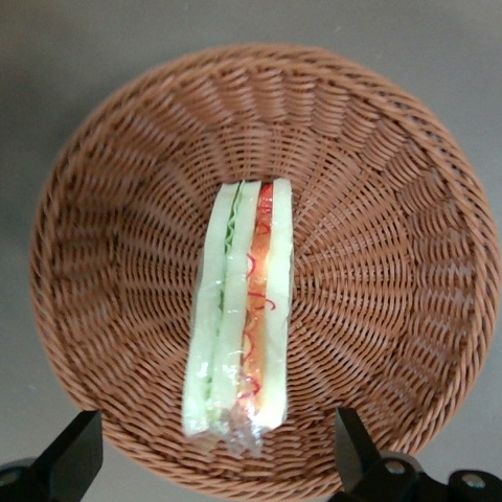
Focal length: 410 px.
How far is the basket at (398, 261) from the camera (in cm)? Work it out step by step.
Actual span ≈ 29.1 cm
Opposite edges: (56, 371), (472, 171)
Span in the image = √((472 - 56)² + (371 - 171)²) = 462 px
Distance from the camera = focal length × actual span / span in the image = 410 × 29.1 / 462 = 25.8 cm
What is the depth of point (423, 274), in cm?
28.1
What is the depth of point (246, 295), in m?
0.22
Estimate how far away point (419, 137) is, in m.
0.23
